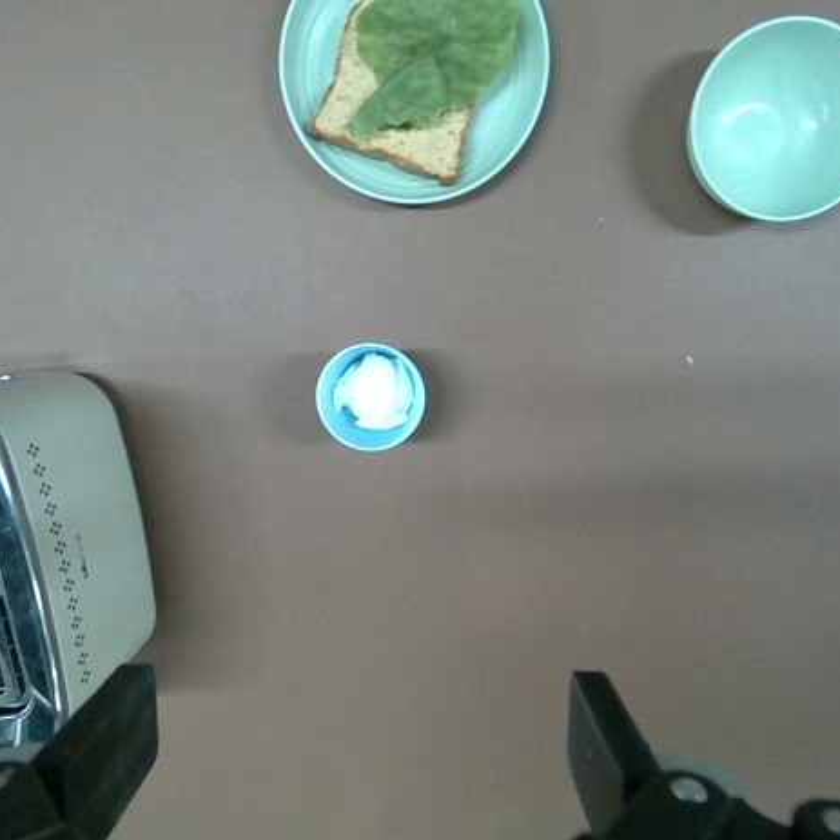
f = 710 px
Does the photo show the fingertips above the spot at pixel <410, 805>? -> Yes.
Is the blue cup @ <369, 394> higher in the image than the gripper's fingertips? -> Yes.
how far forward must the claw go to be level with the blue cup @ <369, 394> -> Estimated 38.1 centimeters.
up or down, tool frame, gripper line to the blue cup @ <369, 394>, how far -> You need 6.6 centimeters up.
